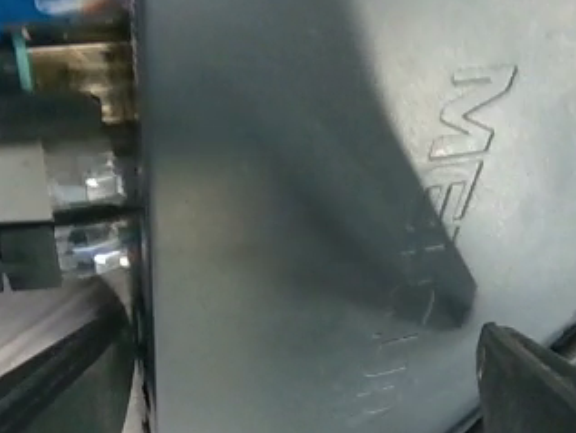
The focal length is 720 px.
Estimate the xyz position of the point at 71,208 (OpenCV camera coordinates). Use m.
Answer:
(-0.031, -0.001, 0.102)

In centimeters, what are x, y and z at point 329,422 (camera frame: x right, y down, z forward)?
(0.9, 4.6, 15.7)

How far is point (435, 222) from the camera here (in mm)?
121

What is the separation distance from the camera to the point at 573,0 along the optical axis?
0.10 metres

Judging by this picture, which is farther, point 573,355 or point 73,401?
point 573,355

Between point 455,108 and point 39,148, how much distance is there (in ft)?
0.19

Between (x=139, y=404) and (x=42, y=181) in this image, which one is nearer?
(x=42, y=181)

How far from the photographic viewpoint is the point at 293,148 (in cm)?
9.8

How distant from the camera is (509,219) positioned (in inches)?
5.04

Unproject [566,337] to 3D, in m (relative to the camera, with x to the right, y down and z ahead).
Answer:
(0.069, 0.030, 0.173)

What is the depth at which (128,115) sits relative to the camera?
0.307 feet

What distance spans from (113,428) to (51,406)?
3.4 cm

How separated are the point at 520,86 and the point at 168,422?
3.37 inches

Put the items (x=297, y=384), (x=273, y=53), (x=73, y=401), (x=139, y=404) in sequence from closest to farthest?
(x=273, y=53) → (x=73, y=401) → (x=297, y=384) → (x=139, y=404)

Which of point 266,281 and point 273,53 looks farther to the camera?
point 266,281

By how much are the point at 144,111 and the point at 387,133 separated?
3.5cm

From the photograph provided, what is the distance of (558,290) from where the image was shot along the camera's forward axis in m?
0.15

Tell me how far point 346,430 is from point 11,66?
112 mm

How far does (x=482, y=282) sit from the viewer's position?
5.49 inches

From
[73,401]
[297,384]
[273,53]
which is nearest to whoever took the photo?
[273,53]

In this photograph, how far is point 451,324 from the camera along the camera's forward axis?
0.480 ft

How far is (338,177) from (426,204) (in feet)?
0.06

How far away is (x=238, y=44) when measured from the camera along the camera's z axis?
0.08 metres
